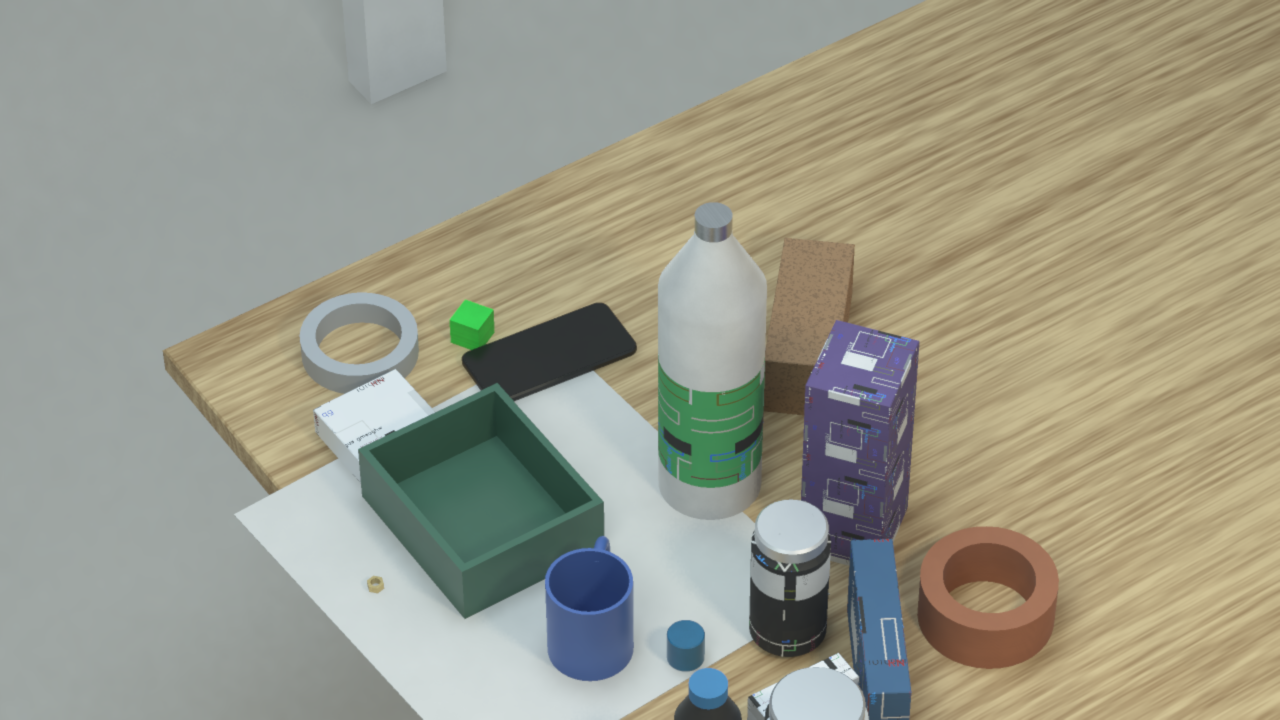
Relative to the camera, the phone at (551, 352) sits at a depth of 10 feet.
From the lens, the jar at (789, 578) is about 9 feet away.
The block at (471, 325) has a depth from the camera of 10 feet.
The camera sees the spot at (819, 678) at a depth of 9 feet.
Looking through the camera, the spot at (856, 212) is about 11 feet away.
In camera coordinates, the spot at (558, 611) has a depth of 9 feet.
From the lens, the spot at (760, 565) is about 9 feet away.
